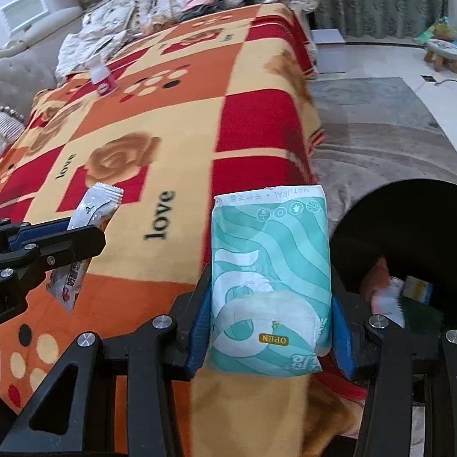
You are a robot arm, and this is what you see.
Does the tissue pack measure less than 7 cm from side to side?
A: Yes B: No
A
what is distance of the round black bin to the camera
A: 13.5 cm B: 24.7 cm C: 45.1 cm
B
